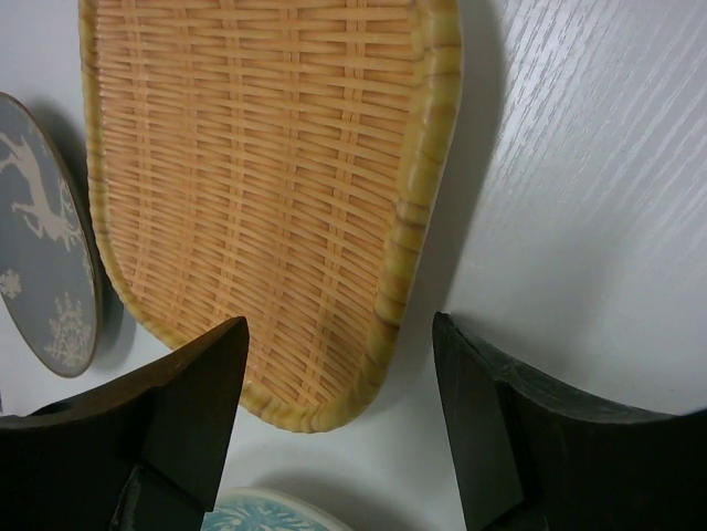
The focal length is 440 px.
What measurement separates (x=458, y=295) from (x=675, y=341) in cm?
6.1

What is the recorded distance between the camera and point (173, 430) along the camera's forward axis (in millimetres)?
87

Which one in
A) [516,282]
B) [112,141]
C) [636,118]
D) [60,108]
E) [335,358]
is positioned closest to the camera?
[636,118]

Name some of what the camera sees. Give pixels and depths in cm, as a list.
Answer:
- dark grey plate (44, 243): 32.9 cm

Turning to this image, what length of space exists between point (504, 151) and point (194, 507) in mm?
125

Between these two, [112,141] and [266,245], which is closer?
[266,245]

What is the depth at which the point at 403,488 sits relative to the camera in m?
0.18

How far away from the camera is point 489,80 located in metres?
0.13

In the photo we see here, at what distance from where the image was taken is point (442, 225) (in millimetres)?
145

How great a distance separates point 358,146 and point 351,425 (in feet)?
0.39

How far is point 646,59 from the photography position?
0.350ft

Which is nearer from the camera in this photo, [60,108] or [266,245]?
[266,245]

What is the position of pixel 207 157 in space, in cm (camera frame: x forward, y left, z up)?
(18.8, 6.4, 4.8)

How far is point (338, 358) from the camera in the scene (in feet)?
0.54

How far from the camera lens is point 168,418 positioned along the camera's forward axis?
0.08 metres

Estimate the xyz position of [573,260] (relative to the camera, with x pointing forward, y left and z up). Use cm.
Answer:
(12.6, -6.3, 0.2)

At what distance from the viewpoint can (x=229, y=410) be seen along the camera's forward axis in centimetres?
12.5

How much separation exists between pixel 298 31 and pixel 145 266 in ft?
0.48
